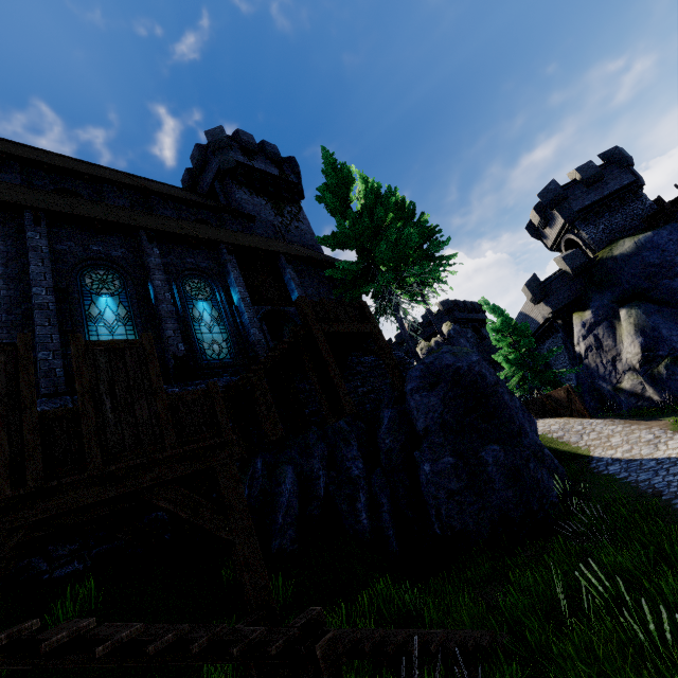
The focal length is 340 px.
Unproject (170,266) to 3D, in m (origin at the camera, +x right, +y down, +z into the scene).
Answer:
(-6.20, -2.66, 12.44)

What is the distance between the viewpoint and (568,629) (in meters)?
4.79

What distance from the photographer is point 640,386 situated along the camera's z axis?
66.0 ft

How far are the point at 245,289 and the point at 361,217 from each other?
6.40 m

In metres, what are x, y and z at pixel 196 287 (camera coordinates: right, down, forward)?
(-5.37, -1.93, 12.77)

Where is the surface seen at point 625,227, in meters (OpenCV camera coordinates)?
(21.79, -8.50, 25.78)

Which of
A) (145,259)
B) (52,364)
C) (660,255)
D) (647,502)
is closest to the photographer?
(52,364)

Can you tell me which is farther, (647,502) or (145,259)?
(145,259)

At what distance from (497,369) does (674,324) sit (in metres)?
22.8

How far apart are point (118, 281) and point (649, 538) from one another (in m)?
15.3

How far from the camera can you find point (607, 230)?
85.7 ft

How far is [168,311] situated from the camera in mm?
10938

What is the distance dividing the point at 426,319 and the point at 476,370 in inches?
1320

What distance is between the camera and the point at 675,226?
71.9 ft

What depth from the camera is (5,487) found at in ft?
13.3

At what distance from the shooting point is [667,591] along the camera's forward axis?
16.5ft

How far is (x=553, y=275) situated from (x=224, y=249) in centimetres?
2571

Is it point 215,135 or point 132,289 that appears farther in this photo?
point 215,135

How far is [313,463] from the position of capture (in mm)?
9227

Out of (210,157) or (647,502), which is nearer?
(647,502)

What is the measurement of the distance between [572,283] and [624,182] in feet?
28.3

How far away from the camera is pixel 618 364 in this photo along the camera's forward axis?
70.9 feet

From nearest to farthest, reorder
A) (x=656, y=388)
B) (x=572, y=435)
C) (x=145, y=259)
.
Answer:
(x=145, y=259)
(x=572, y=435)
(x=656, y=388)
